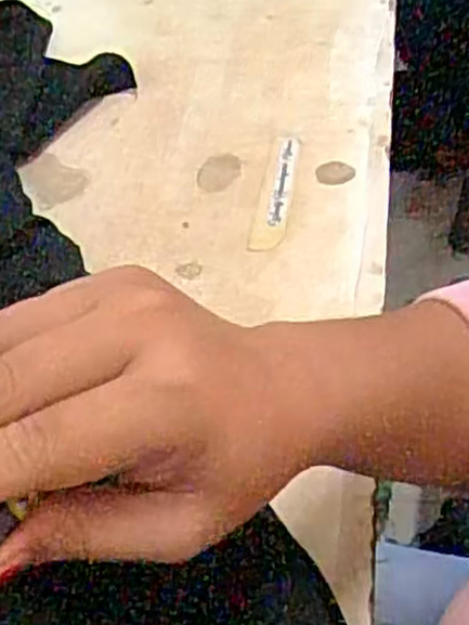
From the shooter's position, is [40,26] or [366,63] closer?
[366,63]

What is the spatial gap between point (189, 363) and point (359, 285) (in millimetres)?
291

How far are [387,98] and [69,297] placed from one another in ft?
1.410

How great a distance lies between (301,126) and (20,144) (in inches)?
8.11

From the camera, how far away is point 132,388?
0.684 feet

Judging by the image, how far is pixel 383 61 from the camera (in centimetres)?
63.3

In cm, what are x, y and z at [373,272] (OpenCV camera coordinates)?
(8.5, -2.5, 50.2)

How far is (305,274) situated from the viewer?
1.652ft

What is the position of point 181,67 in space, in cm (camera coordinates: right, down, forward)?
(-4.3, -19.6, 65.7)

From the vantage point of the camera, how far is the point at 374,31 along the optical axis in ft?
2.152

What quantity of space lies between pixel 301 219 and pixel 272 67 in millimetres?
170

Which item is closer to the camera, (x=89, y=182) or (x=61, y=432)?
(x=61, y=432)

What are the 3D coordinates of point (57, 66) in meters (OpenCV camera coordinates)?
(-0.141, -0.197, 0.656)

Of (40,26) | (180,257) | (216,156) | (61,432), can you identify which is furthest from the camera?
(40,26)

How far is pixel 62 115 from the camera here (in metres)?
0.628

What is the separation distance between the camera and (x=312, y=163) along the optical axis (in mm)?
567

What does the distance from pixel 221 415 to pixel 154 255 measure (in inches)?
12.78

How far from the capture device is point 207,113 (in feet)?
2.027

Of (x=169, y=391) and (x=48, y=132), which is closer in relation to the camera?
(x=169, y=391)

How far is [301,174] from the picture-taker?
1.838ft

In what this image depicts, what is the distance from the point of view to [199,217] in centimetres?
55.1

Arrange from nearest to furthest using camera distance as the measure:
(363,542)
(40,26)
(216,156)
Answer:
1. (363,542)
2. (216,156)
3. (40,26)

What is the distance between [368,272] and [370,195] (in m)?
0.070
